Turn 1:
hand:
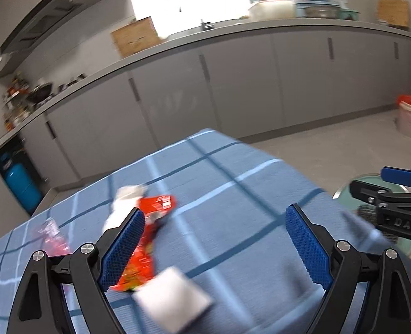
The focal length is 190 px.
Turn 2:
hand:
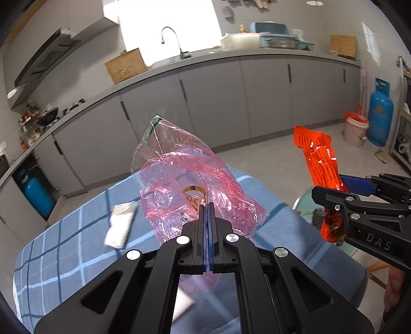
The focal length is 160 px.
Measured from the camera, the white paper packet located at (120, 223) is 268 millimeters away.
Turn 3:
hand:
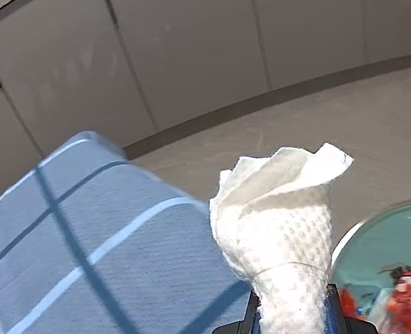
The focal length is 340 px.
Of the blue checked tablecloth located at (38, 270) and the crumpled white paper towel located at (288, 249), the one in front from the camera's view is the crumpled white paper towel.
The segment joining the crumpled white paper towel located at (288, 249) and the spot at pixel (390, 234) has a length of 259 millimeters.
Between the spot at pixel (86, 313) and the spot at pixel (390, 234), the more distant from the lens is the spot at pixel (390, 234).
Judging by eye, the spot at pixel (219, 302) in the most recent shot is 185 millimeters from the camera.
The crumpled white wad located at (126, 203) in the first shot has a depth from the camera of 307 millimeters.
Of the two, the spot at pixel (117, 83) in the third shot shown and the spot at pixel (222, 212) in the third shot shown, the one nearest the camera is the spot at pixel (222, 212) in the third shot shown.
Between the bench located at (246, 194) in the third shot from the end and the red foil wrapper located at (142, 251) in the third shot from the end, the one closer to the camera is the red foil wrapper.
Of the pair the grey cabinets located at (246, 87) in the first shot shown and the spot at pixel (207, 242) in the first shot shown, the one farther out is the grey cabinets located at (246, 87) in the first shot shown.
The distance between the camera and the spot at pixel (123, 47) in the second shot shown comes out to 1087 millimeters.
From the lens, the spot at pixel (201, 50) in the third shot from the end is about 933 millimeters away.
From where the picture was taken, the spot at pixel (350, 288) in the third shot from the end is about 41 millimeters away.
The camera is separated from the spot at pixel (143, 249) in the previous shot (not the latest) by 235 millimeters.
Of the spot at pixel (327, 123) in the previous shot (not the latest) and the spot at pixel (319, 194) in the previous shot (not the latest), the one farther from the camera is the spot at pixel (327, 123) in the previous shot (not the latest).
